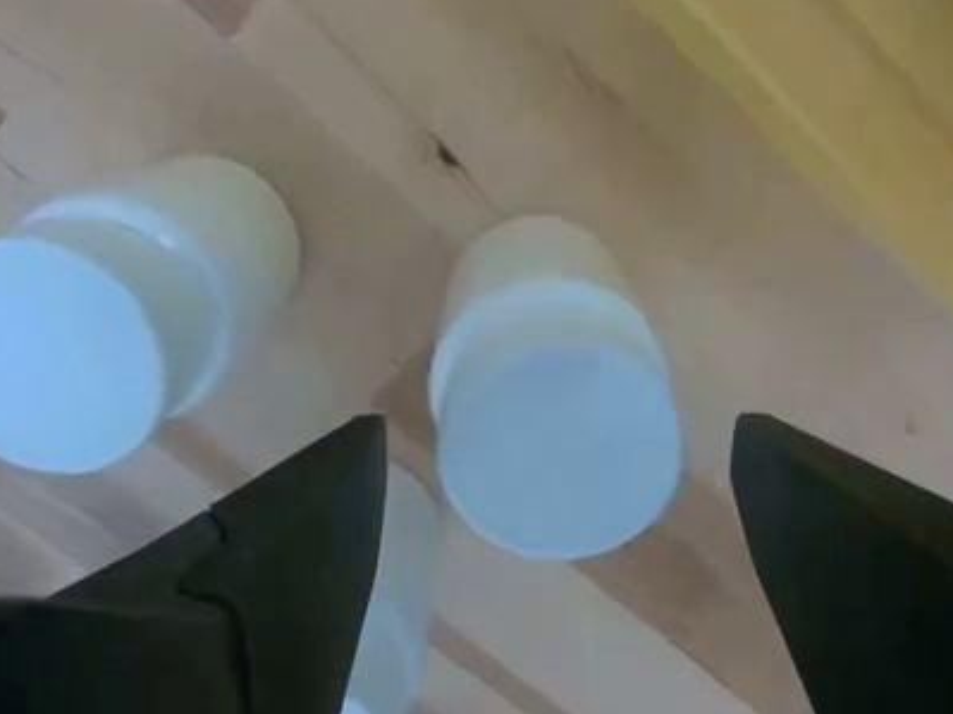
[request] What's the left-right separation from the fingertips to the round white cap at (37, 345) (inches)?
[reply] left by 2.8 inches
